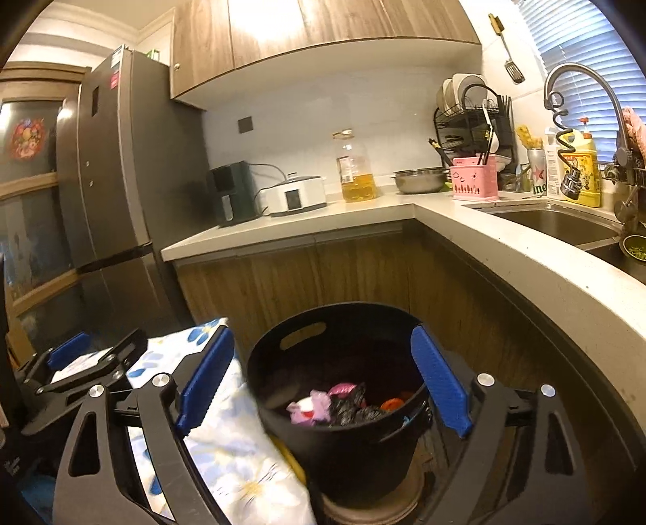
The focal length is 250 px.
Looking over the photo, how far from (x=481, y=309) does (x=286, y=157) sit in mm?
1197

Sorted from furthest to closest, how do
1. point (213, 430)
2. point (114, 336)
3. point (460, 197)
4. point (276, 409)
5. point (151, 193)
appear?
point (114, 336) > point (151, 193) > point (460, 197) > point (276, 409) > point (213, 430)

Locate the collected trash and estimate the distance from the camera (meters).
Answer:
[339,404], 0.333 meters

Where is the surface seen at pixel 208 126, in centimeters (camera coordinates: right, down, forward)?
(-68.1, -83.1, 123.4)

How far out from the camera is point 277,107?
1175 mm

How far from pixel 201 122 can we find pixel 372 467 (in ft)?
5.431

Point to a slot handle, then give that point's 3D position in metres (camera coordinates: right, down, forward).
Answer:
[303, 335], at (-0.029, 0.113, 0.384)

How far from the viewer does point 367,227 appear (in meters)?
0.794

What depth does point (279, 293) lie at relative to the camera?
90.1cm

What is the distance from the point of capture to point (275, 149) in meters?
1.251

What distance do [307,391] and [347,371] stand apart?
0.248ft

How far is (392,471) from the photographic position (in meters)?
0.227

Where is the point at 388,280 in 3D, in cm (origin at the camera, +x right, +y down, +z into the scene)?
(23.0, 5.5, 84.2)

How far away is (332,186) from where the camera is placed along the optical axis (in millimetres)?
1279

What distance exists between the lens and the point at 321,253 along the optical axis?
0.838 metres

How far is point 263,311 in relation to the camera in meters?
0.937

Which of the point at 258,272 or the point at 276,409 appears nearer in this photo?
the point at 276,409

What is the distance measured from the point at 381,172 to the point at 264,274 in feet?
2.687

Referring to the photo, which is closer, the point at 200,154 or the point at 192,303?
the point at 192,303
